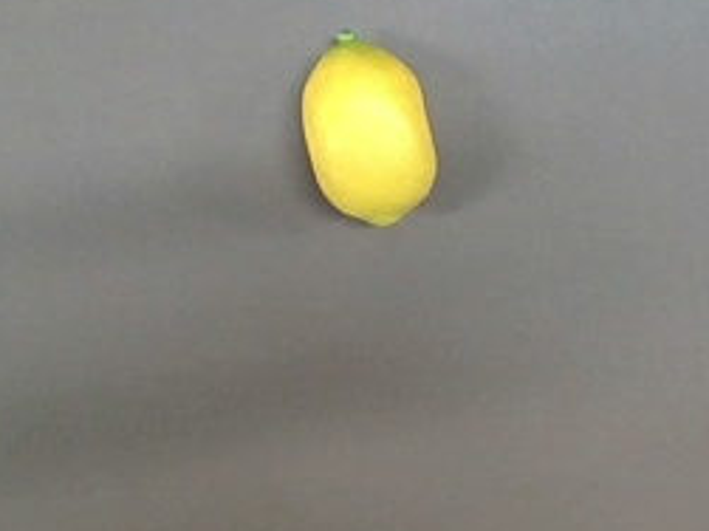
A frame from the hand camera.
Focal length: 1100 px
<question>To grasp the lemon, what opening width is needed?
(a) 5.8 centimeters
(b) 4.0 centimeters
(c) 2.7 centimeters</question>
<answer>(a)</answer>
<question>Estimate the actual length of the lemon.
(a) 9.4 centimeters
(b) 16.0 centimeters
(c) 3.2 centimeters
(d) 5.5 centimeters</question>
<answer>(a)</answer>
